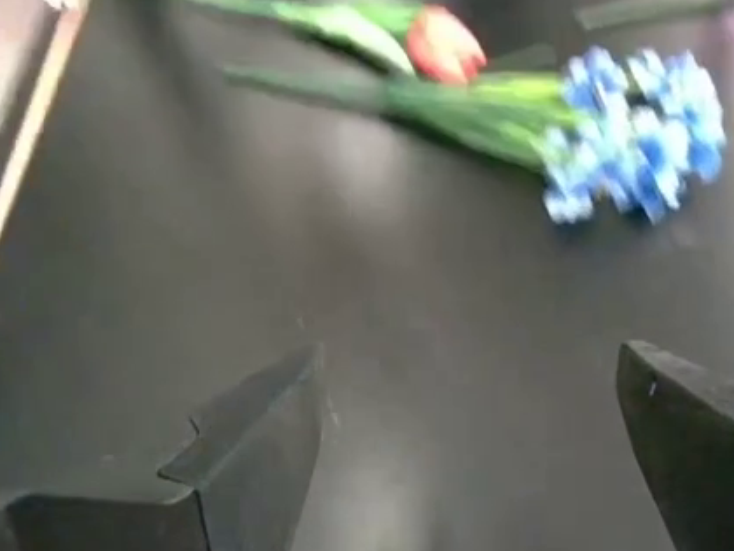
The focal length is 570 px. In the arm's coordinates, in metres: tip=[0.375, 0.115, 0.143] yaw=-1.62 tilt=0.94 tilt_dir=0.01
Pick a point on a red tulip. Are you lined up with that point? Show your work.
Red tulip: at (444, 49)
Spot straight below the gripper: (485, 515)
Error right in the picture ≈ -0.013 m
Error up in the picture ≈ 0.264 m
Picture right, in the arm's axes = (cos(yaw), sin(yaw)) = (cos(-1.62), sin(-1.62)) = (-0.049, -0.999)
Picture up, in the arm's axes = (-sin(yaw), cos(yaw)) = (0.999, -0.049)
Move = error right × picture right + error up × picture up = -0.013 × (-0.049, -0.999) + 0.264 × (0.999, -0.049) = (0.264, 0.000) m
Target = tip + move = (0.375, 0.115) + (0.264, 0.000) = (0.639, 0.115) m
Distance to move = √(0.264² + 0.000²) = 0.264 m
Lined up (within 0.02 m)? 0.264 ≥ 0.02, so no
